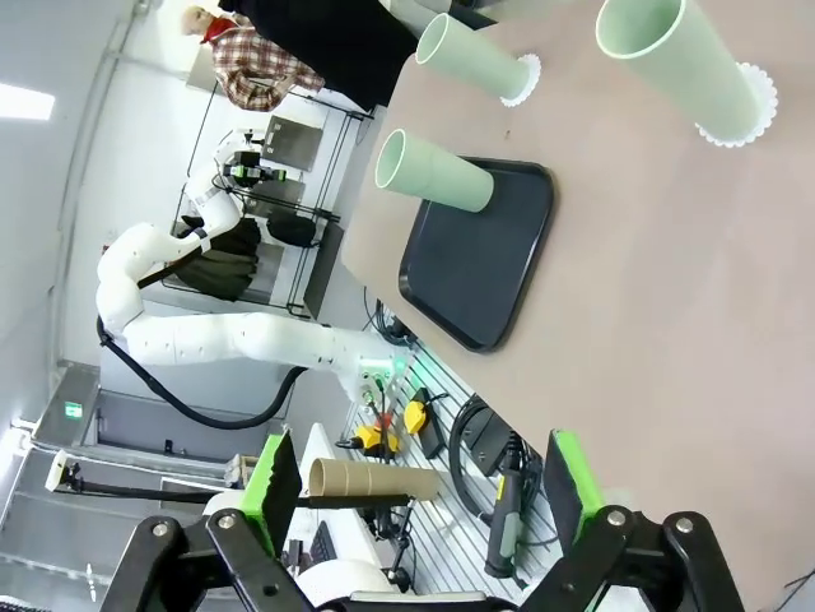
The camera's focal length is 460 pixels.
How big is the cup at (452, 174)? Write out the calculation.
Real size: about 17.1 cm
Opposite edges: (380, 155), (493, 185)
Size in the image = sqrt((493 - 380)^2 + (185 - 155)^2) = 117 px
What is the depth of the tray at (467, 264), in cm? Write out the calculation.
Real size: about 26.4 cm
Opposite edges: (443, 327), (506, 160)
Size in the image = sqrt((506 - 443)^2 + (327 - 160)^2) = 178 px
Distance = focal length * real size / size in the image = 460 * 26.4 / 178 = 68.2 cm
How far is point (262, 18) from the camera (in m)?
1.533
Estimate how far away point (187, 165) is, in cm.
375.6
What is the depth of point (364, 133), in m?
4.298
